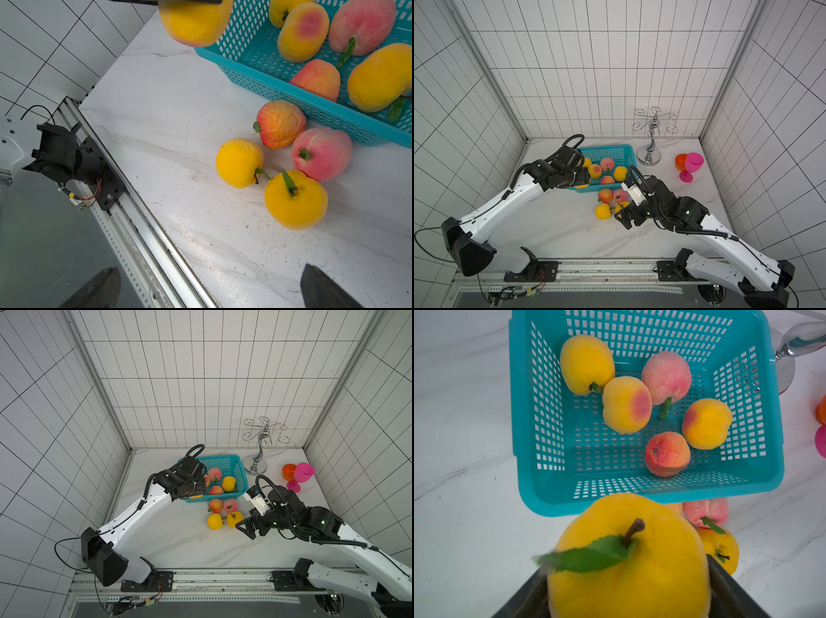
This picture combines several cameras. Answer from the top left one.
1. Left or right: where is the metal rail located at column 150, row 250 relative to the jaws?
left
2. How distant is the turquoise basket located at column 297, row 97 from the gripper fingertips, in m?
0.229m
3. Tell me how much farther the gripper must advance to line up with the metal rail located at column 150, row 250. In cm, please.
20.2cm
